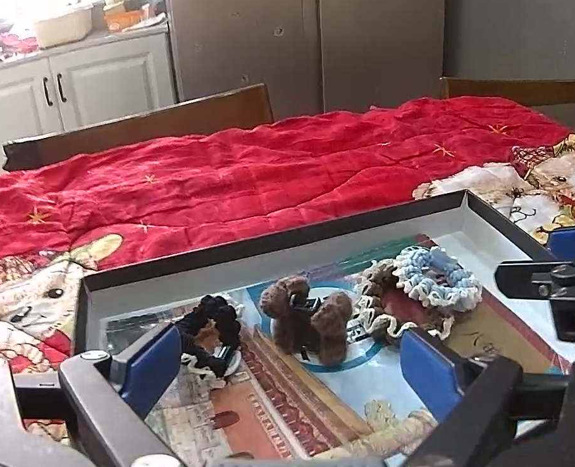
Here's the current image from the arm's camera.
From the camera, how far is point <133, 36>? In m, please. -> 1.544 meters, roughly.
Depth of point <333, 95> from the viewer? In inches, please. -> 58.2 inches or so.
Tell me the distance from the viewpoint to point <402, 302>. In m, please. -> Depth: 0.308 meters.
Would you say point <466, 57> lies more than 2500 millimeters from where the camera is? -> No
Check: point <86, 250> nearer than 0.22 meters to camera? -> No
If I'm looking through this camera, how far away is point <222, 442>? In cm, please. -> 23.5 centimeters or so.
